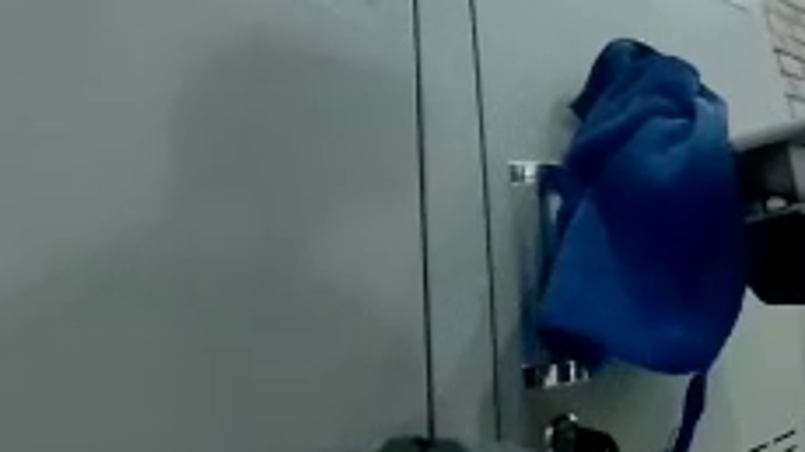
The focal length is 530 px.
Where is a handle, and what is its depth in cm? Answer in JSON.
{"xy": [530, 173], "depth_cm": 25.1}
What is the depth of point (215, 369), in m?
0.176
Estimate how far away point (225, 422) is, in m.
0.173
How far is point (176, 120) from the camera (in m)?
0.189
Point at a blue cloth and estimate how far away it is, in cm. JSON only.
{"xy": [645, 282], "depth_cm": 19.4}
